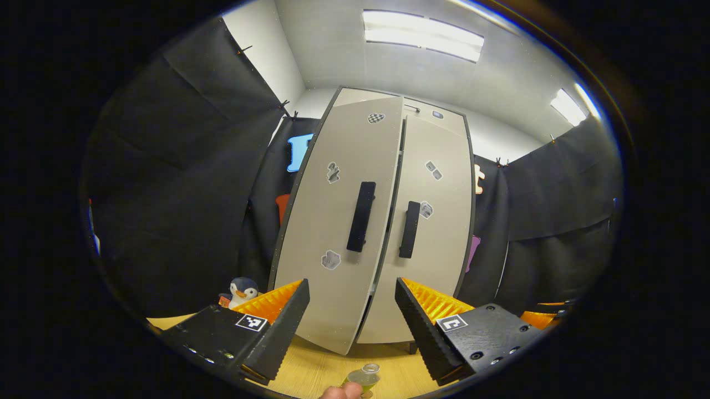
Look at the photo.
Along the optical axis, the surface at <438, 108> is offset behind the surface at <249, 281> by 8.6cm.
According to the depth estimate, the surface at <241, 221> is 90.6cm from the camera.
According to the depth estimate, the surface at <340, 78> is 190.4cm from the camera.
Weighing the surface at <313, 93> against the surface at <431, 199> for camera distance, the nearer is the surface at <431, 199>.
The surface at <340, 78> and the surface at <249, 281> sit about 268.4cm from each other.
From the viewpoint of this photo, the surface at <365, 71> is 169.2cm away.
